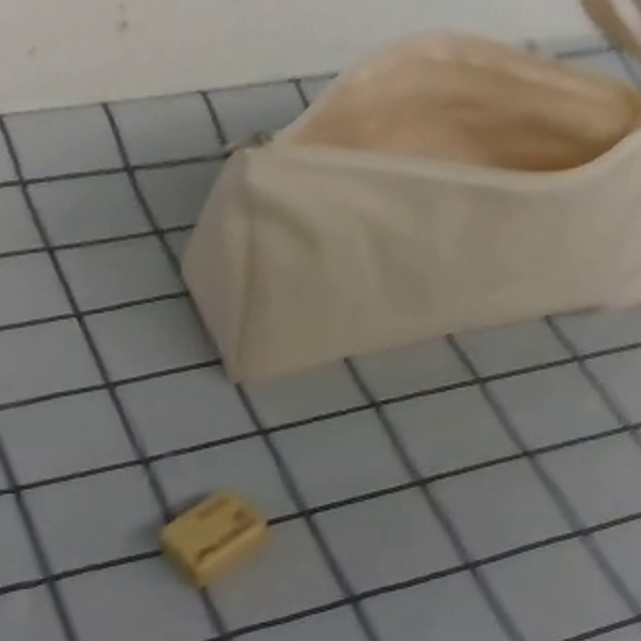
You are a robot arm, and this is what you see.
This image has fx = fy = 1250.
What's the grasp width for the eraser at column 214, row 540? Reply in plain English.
Probably around 2.7 cm.
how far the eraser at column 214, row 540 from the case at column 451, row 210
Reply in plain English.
Just about 14.9 cm.
